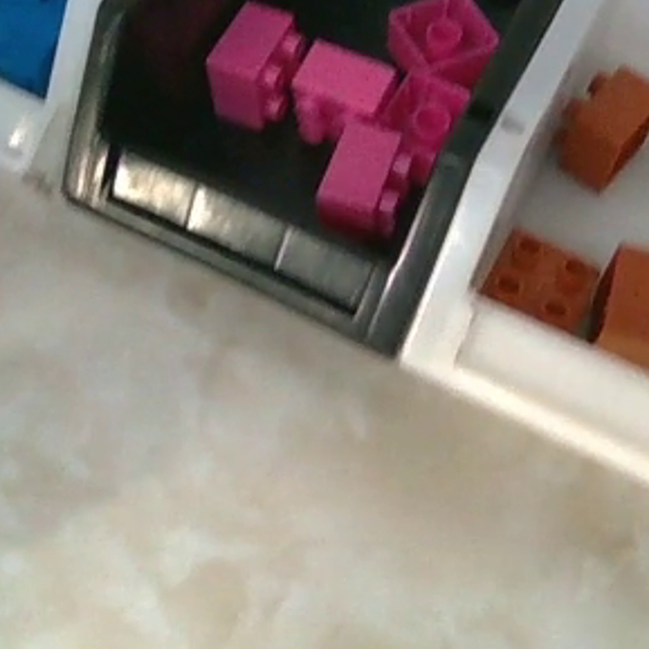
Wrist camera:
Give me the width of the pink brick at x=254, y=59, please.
about 29 millimetres
